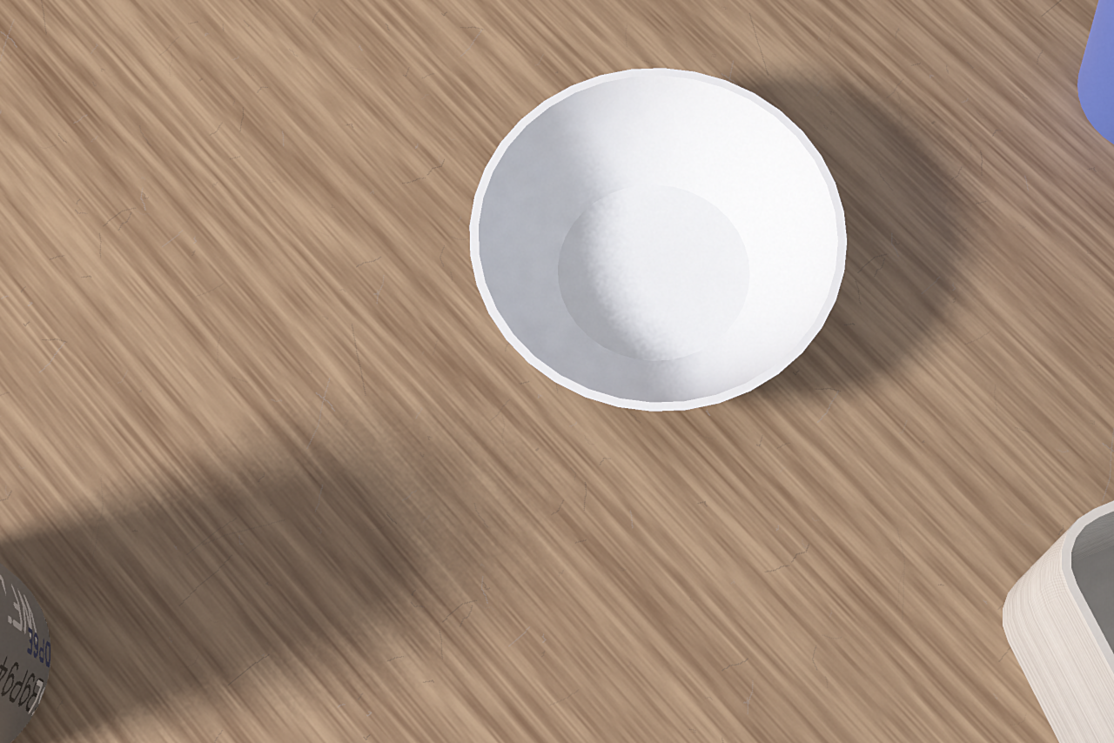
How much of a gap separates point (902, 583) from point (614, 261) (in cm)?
14.9

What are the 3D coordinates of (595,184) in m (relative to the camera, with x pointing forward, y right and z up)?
(0.636, 0.014, 0.067)

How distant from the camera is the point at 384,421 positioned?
613 millimetres

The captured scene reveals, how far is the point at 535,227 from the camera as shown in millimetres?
625

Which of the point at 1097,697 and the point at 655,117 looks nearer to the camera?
the point at 1097,697

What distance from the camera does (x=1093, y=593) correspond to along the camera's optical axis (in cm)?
58.7

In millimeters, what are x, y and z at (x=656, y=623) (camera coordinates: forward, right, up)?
(588, 33, -83)

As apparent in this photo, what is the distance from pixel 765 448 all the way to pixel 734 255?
71mm

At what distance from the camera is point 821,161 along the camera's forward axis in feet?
1.992

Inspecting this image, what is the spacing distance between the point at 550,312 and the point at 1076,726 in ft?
0.718

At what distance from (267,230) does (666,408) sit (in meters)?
0.165

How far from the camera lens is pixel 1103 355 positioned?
0.620m

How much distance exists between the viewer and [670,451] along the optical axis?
1.996 feet

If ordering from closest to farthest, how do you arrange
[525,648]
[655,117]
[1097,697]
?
1. [1097,697]
2. [525,648]
3. [655,117]

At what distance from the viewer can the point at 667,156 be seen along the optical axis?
2.088 feet

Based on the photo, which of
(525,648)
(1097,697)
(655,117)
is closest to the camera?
(1097,697)

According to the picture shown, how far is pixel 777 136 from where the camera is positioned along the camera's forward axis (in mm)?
616

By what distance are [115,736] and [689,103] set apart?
28.9 centimetres

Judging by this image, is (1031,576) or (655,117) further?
(655,117)

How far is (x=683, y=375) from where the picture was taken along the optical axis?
607mm

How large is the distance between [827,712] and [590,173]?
20.5 cm

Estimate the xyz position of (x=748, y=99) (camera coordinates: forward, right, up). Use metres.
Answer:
(0.616, 0.066, 0.094)
